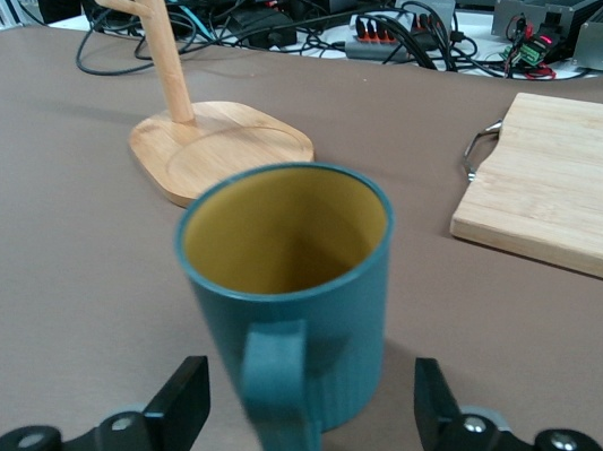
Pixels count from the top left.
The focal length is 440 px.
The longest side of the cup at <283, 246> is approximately 0.119 metres.
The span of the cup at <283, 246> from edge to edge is 0.067 metres.
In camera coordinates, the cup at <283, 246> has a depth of 0.221 metres.
